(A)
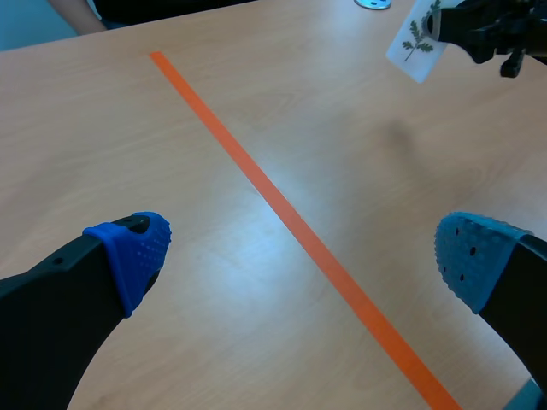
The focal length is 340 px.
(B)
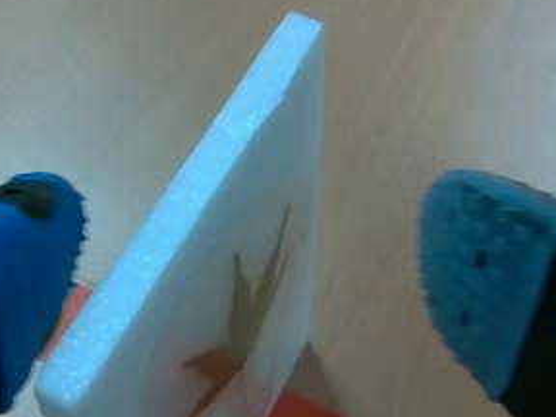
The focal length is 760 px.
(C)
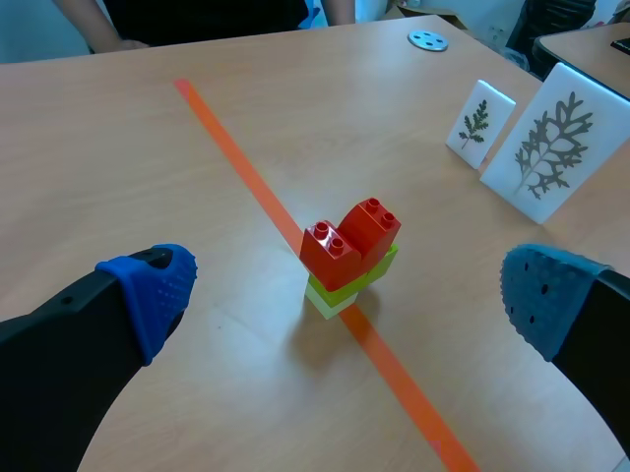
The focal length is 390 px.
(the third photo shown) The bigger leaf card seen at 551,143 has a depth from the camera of 396 mm.
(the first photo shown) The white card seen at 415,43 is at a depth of 396 mm.
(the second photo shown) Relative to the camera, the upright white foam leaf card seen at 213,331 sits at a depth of 105 mm.
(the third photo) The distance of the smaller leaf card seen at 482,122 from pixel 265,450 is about 419 mm.
